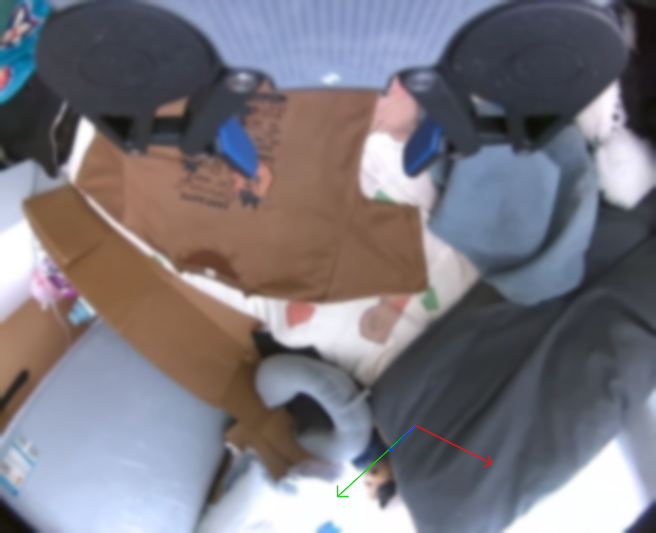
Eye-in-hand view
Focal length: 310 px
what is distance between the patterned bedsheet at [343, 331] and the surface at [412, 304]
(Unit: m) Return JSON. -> {"value_m": 0.148}
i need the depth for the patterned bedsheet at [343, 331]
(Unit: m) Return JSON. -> {"value_m": 0.602}
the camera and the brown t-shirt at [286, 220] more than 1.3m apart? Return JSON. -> {"value": false}
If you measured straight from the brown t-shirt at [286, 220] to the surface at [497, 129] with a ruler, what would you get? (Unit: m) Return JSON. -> {"value_m": 0.497}
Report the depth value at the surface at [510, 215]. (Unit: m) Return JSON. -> {"value_m": 0.371}
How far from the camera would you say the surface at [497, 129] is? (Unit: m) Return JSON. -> {"value_m": 0.085}
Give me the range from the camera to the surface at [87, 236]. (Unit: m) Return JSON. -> {"value_m": 0.619}
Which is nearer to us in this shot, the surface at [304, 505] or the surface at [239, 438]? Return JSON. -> {"value": "surface at [304, 505]"}
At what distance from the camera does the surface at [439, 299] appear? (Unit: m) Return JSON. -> {"value_m": 0.573}
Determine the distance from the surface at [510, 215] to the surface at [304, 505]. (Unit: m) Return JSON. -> {"value_m": 0.654}
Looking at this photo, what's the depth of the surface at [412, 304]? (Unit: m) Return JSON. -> {"value_m": 0.583}
